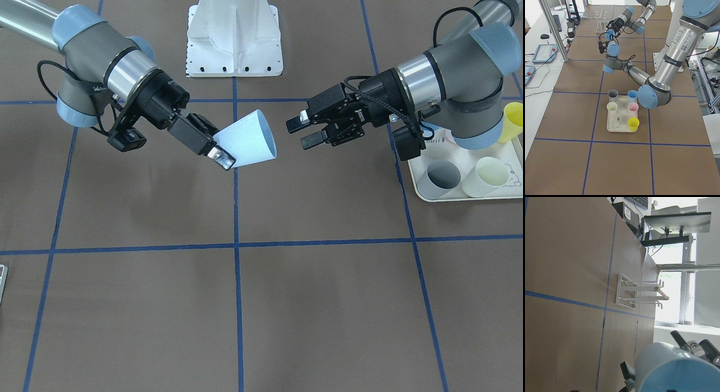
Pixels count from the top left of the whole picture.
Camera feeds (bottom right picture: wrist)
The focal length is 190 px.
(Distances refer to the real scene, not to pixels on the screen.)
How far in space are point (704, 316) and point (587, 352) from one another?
2.158 metres

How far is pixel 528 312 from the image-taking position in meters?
0.396

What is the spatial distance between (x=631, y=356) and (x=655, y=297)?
369 mm

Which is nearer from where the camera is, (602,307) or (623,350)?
(602,307)

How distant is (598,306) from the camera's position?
0.668 metres

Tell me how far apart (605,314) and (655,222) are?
63.3cm

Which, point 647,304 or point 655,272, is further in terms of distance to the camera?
point 655,272

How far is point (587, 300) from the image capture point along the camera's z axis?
0.604 m

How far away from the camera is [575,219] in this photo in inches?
20.95

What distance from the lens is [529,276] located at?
0.396 metres

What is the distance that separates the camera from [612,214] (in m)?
0.745

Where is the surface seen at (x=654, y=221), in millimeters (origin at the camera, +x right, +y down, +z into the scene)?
(174, -398, 1052)

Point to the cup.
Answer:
(675, 368)

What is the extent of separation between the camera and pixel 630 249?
934 mm

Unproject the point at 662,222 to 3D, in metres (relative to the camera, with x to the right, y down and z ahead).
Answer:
(0.220, -0.394, 1.050)

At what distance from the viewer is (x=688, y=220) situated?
100.8 cm

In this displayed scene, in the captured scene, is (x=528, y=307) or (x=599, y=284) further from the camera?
(x=599, y=284)

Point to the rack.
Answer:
(638,292)

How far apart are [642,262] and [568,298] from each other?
0.680 meters
